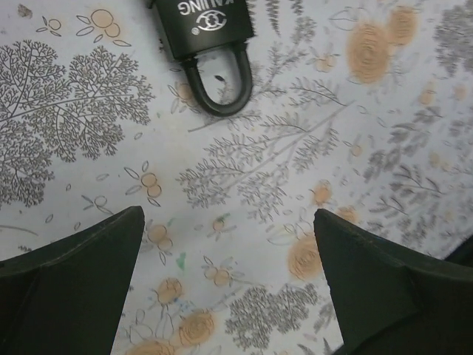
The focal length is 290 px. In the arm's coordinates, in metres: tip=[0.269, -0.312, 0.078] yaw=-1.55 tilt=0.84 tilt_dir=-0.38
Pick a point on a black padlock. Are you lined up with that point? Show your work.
Black padlock: at (196, 27)
Spot straight below the gripper: (197, 197)
Gap right in the image ≈ -0.009 m
Gap up in the image ≈ 0.098 m
Image right, in the arm's axes = (cos(yaw), sin(yaw)) = (cos(-1.55), sin(-1.55)) = (0.021, -1.000)
Image up, in the arm's axes = (-sin(yaw), cos(yaw)) = (1.000, 0.021)
Move = gap right · image right + gap up · image up = -0.009 · (0.021, -1.000) + 0.098 · (1.000, 0.021) = (0.098, 0.011) m
Target = tip + move = (0.269, -0.312) + (0.098, 0.011) = (0.367, -0.301) m
Length of the move = √(0.098² + 0.011²) = 0.099 m
Lined up (within 0.02 m)? 0.099 ≥ 0.02, so no
